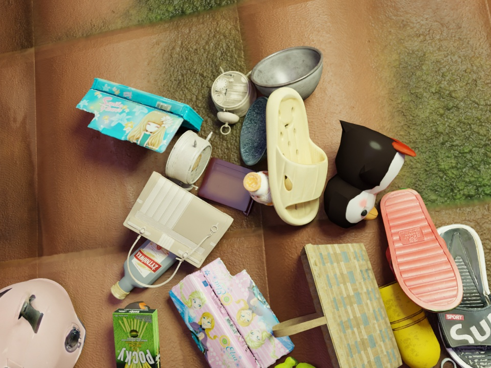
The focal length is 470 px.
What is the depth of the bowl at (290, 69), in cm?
92.3
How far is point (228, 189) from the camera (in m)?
0.949
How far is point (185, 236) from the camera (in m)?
0.869
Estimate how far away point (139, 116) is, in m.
0.908
